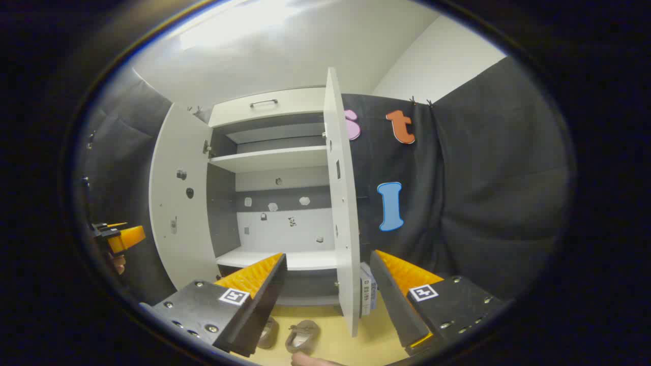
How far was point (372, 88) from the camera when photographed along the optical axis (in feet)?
6.045

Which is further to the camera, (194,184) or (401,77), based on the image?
(401,77)

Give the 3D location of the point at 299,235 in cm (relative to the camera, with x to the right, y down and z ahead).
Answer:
(-13.0, 26.9, 76.3)

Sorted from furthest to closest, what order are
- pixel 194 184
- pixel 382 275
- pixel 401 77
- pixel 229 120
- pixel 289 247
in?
pixel 401 77 > pixel 289 247 > pixel 229 120 > pixel 194 184 > pixel 382 275

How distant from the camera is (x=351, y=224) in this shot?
0.246 m

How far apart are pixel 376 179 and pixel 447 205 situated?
0.546 meters

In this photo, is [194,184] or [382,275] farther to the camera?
[194,184]

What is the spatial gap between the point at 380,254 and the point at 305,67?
2048mm

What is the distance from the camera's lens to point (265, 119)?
0.566m

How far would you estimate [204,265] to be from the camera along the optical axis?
38.6 cm

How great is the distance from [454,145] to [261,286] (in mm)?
1180

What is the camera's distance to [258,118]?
1.797 ft

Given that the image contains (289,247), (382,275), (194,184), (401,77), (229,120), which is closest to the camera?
(382,275)

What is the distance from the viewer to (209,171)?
526mm

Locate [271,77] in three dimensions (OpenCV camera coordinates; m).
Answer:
(-0.641, -1.467, 1.426)

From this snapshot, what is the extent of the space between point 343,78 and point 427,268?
7.927 ft

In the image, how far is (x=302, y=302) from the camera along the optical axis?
483 millimetres

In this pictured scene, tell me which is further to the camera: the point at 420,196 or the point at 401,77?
the point at 401,77

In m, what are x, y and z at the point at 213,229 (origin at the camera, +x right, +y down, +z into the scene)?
(-0.451, 0.194, 0.521)

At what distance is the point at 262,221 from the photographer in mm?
764

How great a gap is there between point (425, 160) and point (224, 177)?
1.140 meters

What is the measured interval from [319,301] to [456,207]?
967 millimetres

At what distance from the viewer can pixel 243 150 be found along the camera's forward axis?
2.536 feet
